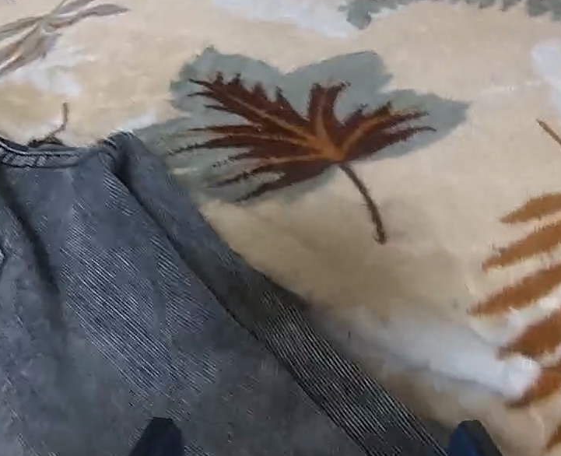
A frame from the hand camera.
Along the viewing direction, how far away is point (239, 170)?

Approx. 21.3 cm

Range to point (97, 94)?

Approx. 26.5 cm

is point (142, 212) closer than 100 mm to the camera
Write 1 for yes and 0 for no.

0

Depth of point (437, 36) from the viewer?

Approx. 25.2 cm

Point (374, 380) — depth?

Approx. 14.5 cm

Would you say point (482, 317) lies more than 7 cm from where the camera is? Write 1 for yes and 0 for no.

1

